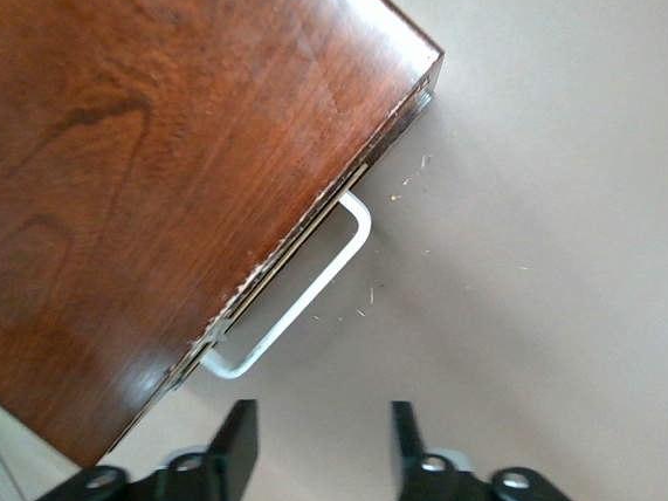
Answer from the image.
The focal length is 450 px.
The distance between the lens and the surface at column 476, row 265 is 43.6cm.
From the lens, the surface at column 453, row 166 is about 41.7cm away.
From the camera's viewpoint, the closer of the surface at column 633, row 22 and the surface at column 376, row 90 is the surface at column 376, row 90.
